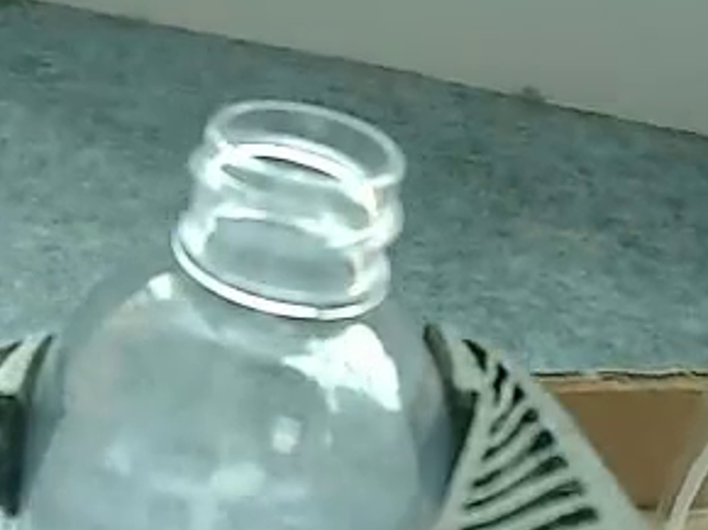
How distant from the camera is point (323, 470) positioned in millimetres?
94

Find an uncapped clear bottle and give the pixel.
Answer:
[296, 203]

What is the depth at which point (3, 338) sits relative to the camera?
0.308 meters

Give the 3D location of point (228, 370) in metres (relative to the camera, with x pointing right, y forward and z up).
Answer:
(-0.011, 0.095, -0.009)

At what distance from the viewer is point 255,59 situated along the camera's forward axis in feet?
1.522

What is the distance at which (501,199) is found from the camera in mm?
403

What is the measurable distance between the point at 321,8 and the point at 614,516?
392mm

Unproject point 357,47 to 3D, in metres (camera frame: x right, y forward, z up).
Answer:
(0.002, 0.472, 0.094)

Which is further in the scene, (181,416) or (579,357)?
(579,357)

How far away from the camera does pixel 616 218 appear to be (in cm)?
40.2

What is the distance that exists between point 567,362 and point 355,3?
0.636 feet

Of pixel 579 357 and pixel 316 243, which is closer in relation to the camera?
pixel 316 243

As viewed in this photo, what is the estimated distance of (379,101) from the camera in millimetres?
448

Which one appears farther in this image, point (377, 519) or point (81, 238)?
point (81, 238)

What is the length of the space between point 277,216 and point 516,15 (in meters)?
0.376

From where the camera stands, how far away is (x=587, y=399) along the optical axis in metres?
0.270

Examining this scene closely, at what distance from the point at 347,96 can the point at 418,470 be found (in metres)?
0.357

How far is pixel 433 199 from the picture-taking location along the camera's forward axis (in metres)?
0.397
